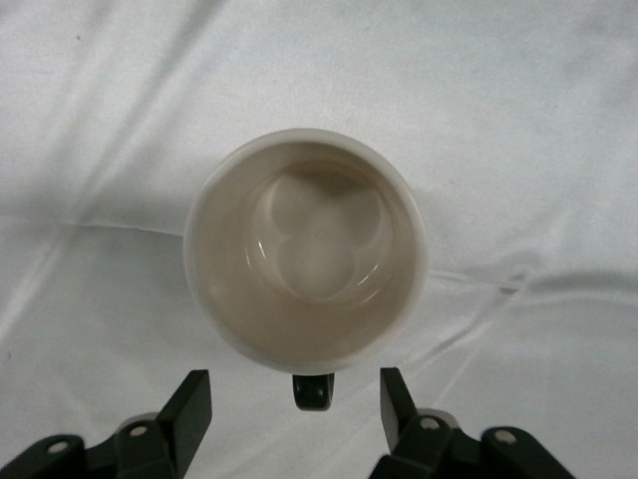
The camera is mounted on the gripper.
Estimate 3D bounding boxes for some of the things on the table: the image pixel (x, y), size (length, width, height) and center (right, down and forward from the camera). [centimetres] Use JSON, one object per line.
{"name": "white mug", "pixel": [305, 248], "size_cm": [10.0, 9.8, 8.8], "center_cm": [0.2, 0.0, 19.3]}

